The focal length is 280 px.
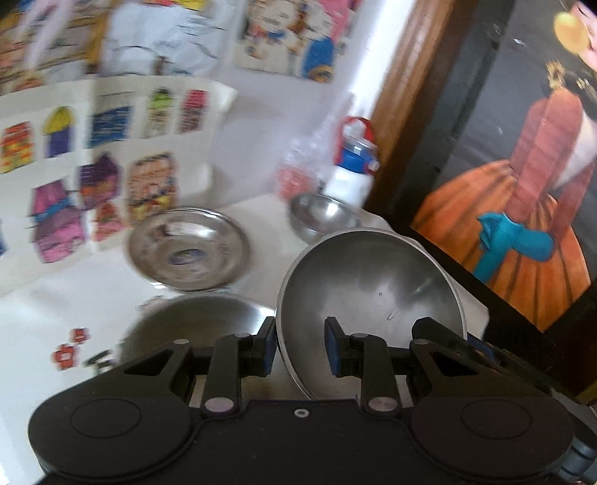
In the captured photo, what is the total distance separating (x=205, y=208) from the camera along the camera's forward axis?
40.8 cm

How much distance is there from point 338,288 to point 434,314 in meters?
0.066

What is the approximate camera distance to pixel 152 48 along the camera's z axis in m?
0.210

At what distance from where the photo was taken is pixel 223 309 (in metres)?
0.247

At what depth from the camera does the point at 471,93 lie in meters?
0.552

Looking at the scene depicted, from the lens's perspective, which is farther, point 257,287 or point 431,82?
point 431,82

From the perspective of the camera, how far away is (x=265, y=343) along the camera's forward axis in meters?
0.103

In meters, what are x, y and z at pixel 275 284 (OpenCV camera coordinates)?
(-0.035, 0.039, 0.382)

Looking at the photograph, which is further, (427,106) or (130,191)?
(427,106)

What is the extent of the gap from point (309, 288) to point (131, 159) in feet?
0.942

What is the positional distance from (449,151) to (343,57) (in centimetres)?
40.7

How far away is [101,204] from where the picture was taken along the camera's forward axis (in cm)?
28.4

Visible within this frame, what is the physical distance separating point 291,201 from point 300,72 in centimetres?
23.5

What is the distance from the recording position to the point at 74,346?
0.215m

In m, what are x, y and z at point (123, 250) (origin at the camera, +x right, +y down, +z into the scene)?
(-0.248, -0.009, 0.334)

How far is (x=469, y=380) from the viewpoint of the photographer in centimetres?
6.2

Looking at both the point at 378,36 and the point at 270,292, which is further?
the point at 378,36

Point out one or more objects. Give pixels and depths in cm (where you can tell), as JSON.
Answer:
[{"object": "steel plate", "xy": [188, 248], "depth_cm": 36.7}, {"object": "small steel bowl", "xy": [323, 215], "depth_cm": 49.1}, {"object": "large steel bowl", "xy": [373, 299], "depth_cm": 17.9}, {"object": "clear plastic bottle", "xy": [299, 168]}]
